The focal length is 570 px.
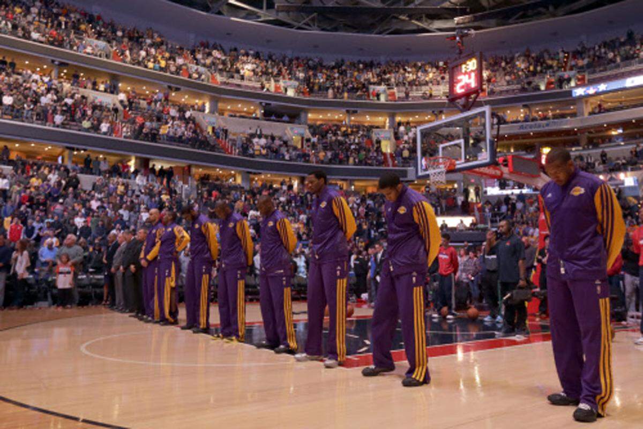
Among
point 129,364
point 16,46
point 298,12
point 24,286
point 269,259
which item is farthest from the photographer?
point 298,12

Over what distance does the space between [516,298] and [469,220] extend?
23.4m

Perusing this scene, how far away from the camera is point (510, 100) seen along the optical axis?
38.9 m

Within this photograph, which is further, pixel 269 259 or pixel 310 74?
pixel 310 74

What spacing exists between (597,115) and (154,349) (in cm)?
3657

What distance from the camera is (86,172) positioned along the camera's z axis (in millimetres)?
26828

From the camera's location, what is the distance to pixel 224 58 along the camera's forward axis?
3994 cm

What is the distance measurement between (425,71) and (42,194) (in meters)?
31.3

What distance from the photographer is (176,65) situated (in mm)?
35719

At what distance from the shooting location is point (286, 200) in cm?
3014

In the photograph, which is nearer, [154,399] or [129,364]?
[154,399]

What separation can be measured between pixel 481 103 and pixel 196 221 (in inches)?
1305

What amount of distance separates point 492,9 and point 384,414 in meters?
41.4

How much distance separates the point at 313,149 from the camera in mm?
38719

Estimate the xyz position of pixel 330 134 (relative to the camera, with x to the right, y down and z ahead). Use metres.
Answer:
(0.67, -5.73, 40.47)

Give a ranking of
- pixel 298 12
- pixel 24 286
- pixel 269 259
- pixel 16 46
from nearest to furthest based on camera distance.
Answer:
1. pixel 269 259
2. pixel 24 286
3. pixel 16 46
4. pixel 298 12

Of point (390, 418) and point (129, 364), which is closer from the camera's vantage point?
point (390, 418)

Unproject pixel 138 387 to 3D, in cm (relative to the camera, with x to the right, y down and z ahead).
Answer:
(-161, 152, 496)

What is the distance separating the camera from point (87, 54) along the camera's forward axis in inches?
1249

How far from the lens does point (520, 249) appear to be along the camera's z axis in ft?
31.9

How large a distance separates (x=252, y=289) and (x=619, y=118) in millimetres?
28907

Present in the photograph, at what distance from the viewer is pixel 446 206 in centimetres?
3072

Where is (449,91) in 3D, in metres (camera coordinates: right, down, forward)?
(5.23, -5.01, 23.05)
